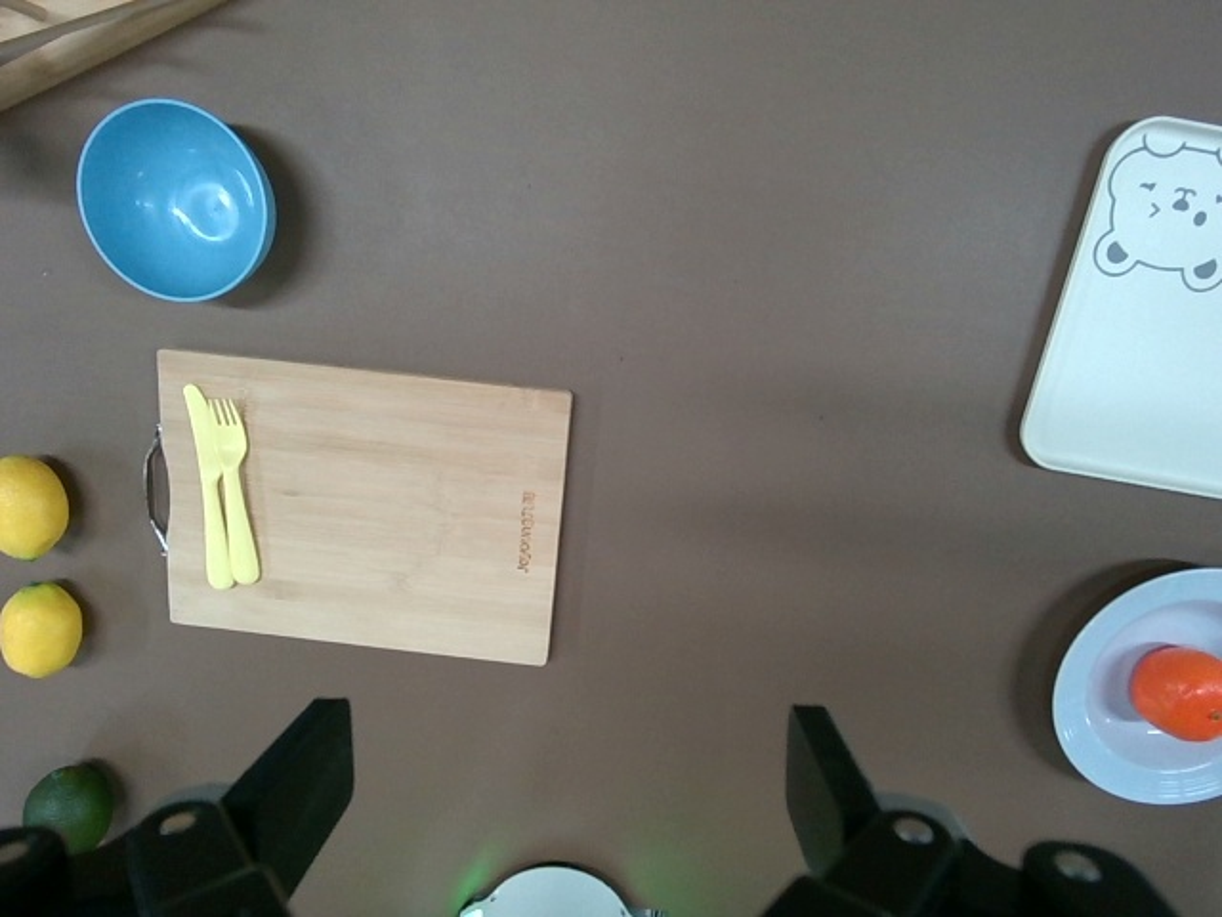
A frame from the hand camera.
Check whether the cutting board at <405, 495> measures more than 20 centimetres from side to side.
Yes
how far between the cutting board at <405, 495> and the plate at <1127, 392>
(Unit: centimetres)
58.6 centimetres or so.
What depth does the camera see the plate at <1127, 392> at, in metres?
0.584 metres or so.
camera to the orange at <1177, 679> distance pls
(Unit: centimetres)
I'd estimate 60.2 centimetres.
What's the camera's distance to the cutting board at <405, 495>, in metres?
Roughly 0.606 metres from the viewpoint.
